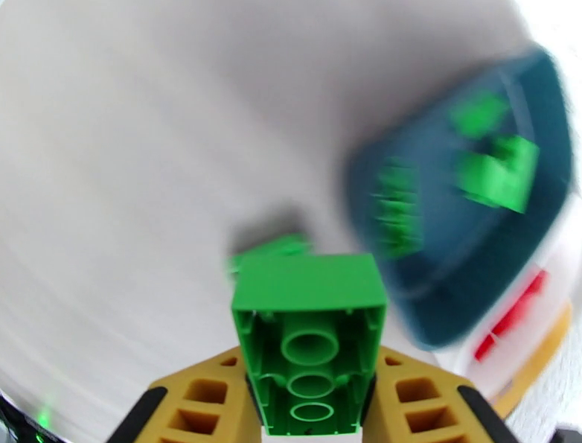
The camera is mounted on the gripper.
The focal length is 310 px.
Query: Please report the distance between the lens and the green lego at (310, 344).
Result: 2.6 inches
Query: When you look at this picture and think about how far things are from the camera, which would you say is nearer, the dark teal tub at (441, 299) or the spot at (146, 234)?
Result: The spot at (146, 234)
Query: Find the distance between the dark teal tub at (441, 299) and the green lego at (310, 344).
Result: 8.3 inches
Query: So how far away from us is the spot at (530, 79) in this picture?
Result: 7.3 inches
